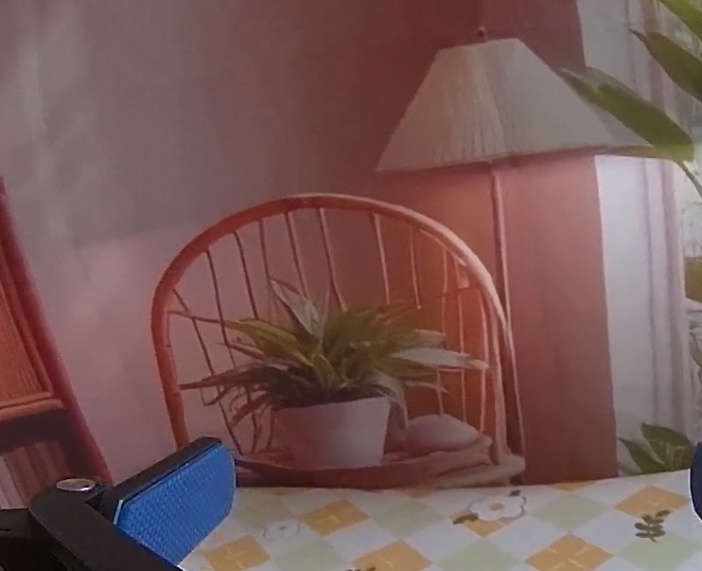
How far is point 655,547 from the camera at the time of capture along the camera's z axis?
21.83 inches

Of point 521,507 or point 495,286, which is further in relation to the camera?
point 495,286

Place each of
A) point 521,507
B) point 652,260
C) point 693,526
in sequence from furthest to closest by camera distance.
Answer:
point 652,260, point 521,507, point 693,526

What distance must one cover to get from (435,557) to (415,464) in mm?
228

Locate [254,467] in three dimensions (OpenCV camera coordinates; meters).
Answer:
(-0.128, 0.232, 0.891)

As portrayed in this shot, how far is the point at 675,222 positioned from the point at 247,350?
51.0cm

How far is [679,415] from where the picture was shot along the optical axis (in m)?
0.781

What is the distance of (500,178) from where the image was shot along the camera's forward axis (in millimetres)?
727

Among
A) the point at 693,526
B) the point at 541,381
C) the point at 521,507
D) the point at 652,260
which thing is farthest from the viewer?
the point at 541,381

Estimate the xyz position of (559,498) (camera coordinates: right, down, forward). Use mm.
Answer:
(206, 217, 674)

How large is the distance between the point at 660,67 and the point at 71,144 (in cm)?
65.3

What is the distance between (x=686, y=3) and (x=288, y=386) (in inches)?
24.79

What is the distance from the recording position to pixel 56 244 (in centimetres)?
79.3

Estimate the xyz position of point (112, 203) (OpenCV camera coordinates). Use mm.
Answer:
(-272, -91, 770)

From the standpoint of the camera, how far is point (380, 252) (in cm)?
76.8

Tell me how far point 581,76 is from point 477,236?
0.669 feet

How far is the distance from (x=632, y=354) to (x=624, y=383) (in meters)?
0.037

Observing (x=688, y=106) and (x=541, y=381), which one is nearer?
(x=688, y=106)

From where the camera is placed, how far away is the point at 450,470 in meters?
0.845

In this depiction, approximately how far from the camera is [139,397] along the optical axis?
86.2cm

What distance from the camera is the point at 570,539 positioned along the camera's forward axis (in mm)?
600

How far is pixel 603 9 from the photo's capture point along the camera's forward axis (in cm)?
66.5

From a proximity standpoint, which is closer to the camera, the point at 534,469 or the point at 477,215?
the point at 477,215
